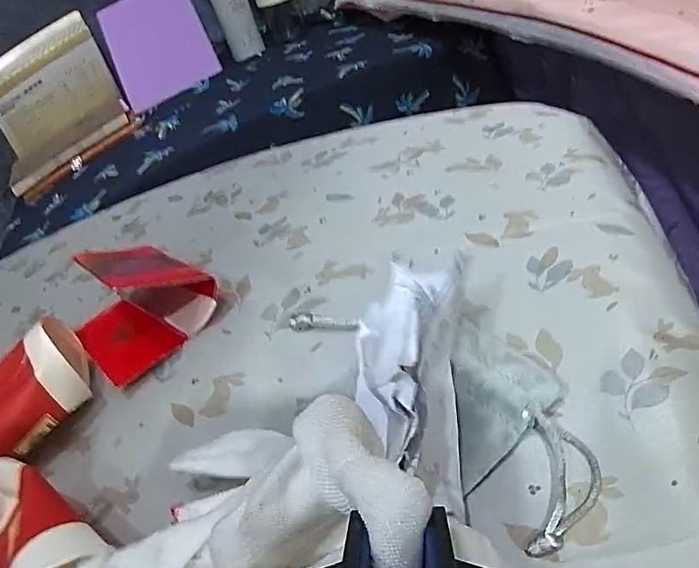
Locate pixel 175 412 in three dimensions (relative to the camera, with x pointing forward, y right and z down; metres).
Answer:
(0.238, -0.082, 0.057)

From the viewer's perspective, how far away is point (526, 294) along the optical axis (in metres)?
0.227

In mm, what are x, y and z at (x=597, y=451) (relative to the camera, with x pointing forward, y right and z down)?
(159, 82, 53)

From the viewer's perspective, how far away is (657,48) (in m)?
0.339

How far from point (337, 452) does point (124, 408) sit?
0.174 meters

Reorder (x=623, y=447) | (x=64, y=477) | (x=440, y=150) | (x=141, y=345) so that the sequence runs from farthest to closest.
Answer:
(x=440, y=150) > (x=141, y=345) > (x=64, y=477) > (x=623, y=447)

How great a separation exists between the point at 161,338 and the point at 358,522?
7.90 inches

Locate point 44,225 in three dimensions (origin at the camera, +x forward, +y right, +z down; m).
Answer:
(0.609, -0.384, -0.092)

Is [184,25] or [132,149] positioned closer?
[132,149]

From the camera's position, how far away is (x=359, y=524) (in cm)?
10.6

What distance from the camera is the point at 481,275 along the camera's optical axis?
0.244 m

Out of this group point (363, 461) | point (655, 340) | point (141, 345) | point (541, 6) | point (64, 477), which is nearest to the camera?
point (363, 461)

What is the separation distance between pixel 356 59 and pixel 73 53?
49.4 centimetres

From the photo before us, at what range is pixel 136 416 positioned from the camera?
245mm

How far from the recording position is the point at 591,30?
1.298 ft

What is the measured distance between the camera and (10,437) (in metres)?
0.225

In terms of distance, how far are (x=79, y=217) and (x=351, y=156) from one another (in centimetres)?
37.5

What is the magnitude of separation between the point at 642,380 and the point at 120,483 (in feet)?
0.724

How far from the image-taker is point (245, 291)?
11.45 inches

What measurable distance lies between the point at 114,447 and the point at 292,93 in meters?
0.530

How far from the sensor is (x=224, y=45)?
35.47 inches

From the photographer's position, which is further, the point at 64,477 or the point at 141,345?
the point at 141,345

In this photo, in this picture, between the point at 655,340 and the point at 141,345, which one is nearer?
the point at 655,340
